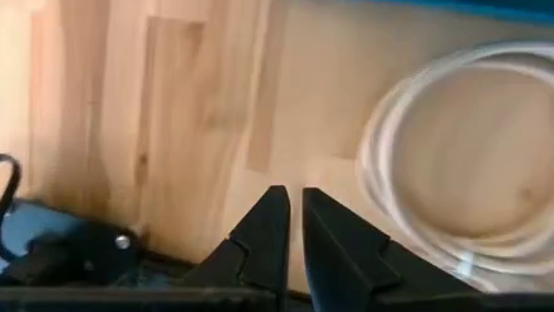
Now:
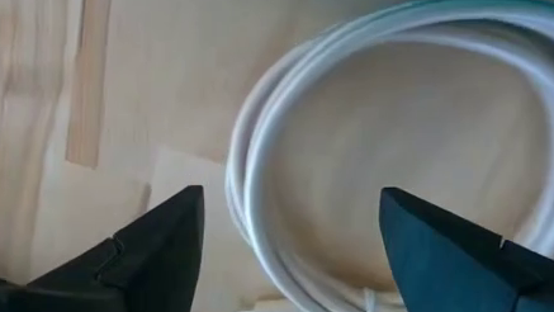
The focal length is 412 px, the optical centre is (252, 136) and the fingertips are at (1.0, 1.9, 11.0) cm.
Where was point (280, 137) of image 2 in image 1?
[399, 138]
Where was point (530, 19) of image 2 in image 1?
[546, 51]
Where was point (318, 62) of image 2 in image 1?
[422, 86]
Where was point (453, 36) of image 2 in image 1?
[501, 63]
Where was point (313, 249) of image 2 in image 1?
[421, 212]
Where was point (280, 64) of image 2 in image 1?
[395, 89]
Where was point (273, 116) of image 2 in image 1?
[393, 125]
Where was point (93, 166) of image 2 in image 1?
[265, 172]
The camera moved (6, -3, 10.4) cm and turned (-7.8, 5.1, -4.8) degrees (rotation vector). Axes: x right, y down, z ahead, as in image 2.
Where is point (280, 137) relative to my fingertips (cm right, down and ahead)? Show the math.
Same point in image 1: (399, 138)
Lens distortion: small
Without the rotation = (399, 138) rotated by (7.8, -5.1, 4.8) degrees = (361, 93)
Shift in x = 361 - 280 = 81 px
Pixels from centre = 361 - 252 = 109 px
Depth = (focal length * move right - pixels from centre * move ahead) / shift = (412 * 6 - 109 * 10.4) / 81 = (2472 - 1133.6) / 81 = 1338.4 / 81 = 16.5 cm
Right of the camera = (x - centre x) * depth / focal length = (280 - 252) * 16.5 / 412 = 1.1 cm
Down from the camera = (y - centre y) * depth / focal length = (137 - 136) * 16.5 / 412 = 0.0 cm
From the fingertips = (right, down, depth) - fingertips = (1.1, 0.0, 16.5) - (1.0, 1.9, 11.0) = (0.1, -1.9, 5.5) cm
Is that point where the fingertips would close? no
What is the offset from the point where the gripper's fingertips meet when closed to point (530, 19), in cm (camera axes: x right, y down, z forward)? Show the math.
Same point in image 1: (546, 51)
Lens distortion: small, but the parallax is too slight for a reliable depth
Depth ≈ 13.0 cm
Right of the camera = (x - centre x) * depth / focal length = (530 - 252) * 13.0 / 412 = 8.8 cm
Down from the camera = (y - centre y) * depth / focal length = (19 - 136) * 13.0 / 412 = -3.7 cm
From the fingertips = (right, down, depth) - fingertips = (8.8, -3.7, 13.0) - (1.0, 1.9, 11.0) = (7.8, -5.6, 2.0) cm
Is that point where the fingertips would close? no
